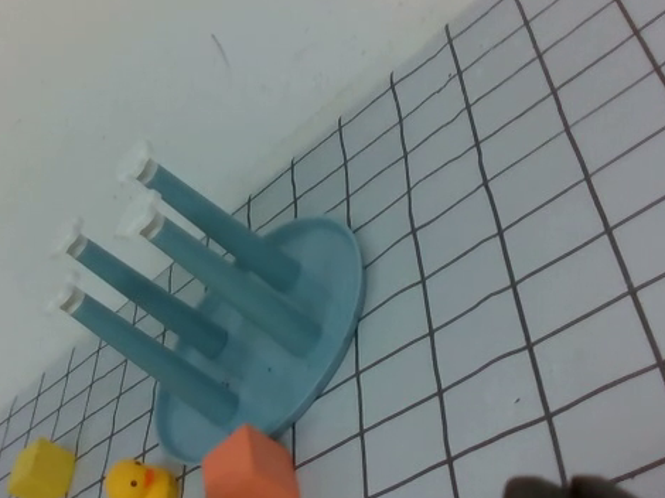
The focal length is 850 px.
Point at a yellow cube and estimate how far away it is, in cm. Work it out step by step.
Pixel: (44, 466)
Opposite edges: (15, 460), (68, 487)
Apparent size = sqrt((68 - 15)^2 + (487 - 460)^2) = 59 px
Physical size: about 4.6 cm
Distance = focal length * physical size / apparent size = 850 * 4.6 / 59 = 66.3 cm
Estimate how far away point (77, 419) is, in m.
0.69
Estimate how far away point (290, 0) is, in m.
0.54
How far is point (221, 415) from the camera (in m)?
0.50
